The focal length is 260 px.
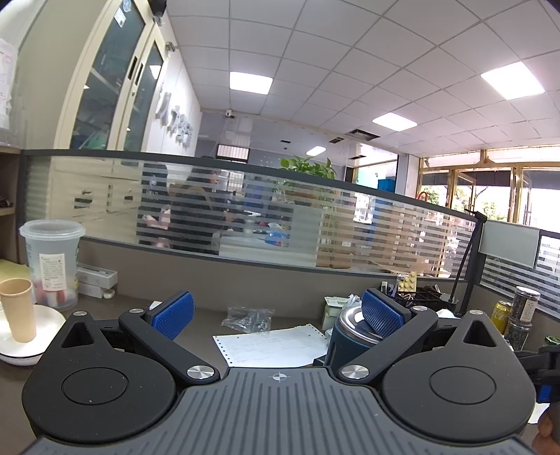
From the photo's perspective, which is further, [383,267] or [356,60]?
[356,60]

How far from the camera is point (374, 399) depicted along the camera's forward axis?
4.9 cm

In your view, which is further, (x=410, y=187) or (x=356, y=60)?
(x=410, y=187)

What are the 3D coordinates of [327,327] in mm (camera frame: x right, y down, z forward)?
(105, 198, 535)

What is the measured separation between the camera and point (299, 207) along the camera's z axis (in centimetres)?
56.2

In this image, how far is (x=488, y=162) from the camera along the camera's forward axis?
121.93 inches

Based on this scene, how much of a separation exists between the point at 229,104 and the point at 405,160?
11.378 feet

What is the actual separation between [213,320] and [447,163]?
16.279ft

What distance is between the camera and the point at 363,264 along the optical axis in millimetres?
607

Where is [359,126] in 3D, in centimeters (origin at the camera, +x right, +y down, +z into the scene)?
(134.9, -181.4, 396.7)

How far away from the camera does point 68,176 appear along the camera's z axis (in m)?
0.473

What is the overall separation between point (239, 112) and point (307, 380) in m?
4.820

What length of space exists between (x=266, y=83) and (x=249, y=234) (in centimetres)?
309.2

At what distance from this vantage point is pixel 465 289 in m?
0.679

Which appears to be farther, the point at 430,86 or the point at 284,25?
the point at 430,86

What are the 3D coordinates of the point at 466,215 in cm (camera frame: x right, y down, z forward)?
(56.6, -6.1, 64.2)

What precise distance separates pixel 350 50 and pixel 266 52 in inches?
33.19

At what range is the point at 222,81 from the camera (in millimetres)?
3014

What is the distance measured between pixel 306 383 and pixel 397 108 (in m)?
3.620

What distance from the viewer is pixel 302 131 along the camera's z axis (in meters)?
4.698

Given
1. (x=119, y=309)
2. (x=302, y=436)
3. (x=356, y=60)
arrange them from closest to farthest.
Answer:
1. (x=302, y=436)
2. (x=119, y=309)
3. (x=356, y=60)

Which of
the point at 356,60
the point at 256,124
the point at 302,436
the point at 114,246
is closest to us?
the point at 302,436

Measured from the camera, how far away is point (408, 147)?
428.4 centimetres
